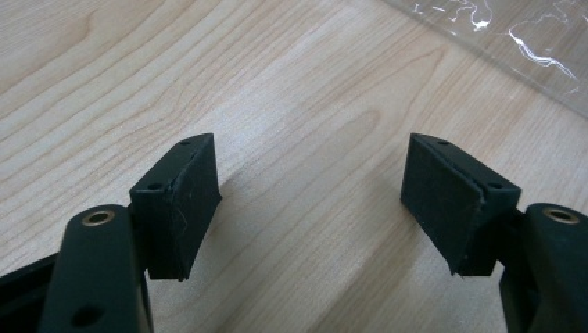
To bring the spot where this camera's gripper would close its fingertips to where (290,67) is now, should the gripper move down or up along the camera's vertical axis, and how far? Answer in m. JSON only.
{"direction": "up", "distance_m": 0.038}

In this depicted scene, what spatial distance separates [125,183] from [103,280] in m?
0.070

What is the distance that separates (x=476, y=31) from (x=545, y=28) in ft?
0.112

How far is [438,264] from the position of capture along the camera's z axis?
0.314 ft

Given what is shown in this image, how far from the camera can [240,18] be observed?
0.465 ft

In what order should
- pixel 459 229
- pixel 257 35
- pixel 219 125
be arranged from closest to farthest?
1. pixel 459 229
2. pixel 219 125
3. pixel 257 35

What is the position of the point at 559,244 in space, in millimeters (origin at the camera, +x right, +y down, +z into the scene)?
(42, 12, 47)

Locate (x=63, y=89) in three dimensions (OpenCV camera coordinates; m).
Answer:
(-0.095, -0.032, 0.123)

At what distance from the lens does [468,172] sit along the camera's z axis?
0.064 meters

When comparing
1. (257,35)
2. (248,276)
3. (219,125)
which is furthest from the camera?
(257,35)

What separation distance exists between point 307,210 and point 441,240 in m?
0.044

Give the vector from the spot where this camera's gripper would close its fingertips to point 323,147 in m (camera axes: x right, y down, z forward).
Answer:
(0.006, -0.002, 0.005)

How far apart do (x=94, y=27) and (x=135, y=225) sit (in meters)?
0.124

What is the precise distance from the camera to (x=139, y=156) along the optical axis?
0.362 feet

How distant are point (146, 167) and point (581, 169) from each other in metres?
0.160

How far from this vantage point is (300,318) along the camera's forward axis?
0.290ft

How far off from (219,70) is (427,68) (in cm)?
9.0

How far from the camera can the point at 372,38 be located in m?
0.138

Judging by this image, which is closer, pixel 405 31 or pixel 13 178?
pixel 13 178

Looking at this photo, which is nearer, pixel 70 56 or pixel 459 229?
pixel 459 229

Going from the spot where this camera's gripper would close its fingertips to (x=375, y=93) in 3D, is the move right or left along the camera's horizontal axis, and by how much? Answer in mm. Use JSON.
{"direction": "right", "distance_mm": 29}

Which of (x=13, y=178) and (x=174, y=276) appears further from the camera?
(x=13, y=178)

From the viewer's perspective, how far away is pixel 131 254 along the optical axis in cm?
4.9

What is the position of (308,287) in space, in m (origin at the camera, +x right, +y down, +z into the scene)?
(0.004, 0.037, 0.092)

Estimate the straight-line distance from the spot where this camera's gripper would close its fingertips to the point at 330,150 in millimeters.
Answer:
10

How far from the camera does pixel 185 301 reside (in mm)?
90

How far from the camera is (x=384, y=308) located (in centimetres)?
9.0
